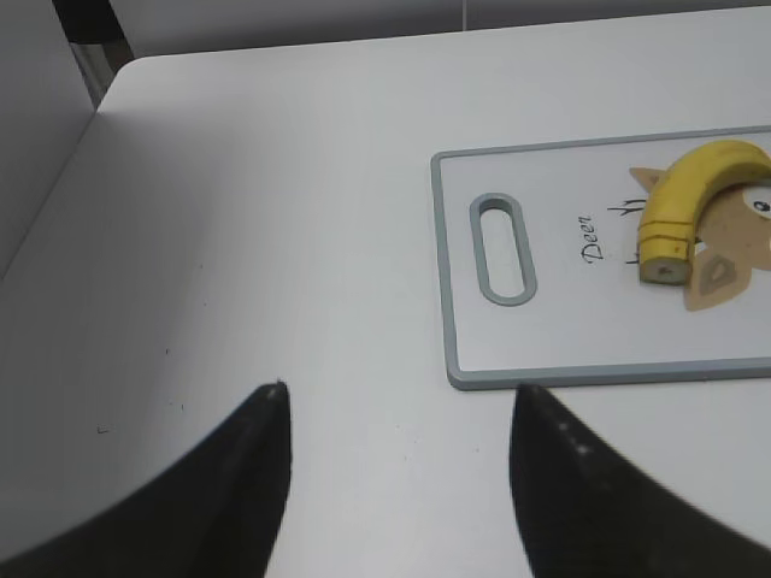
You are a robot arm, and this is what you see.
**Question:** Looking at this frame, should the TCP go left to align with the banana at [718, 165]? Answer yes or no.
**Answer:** No

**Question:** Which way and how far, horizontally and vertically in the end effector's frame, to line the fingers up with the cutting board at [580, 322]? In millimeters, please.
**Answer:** 123 to the right; 98 down

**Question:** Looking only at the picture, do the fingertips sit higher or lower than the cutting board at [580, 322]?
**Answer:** Lower

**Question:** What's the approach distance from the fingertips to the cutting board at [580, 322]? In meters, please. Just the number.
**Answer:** 0.257

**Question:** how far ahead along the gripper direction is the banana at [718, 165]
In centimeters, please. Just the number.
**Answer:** 32.9

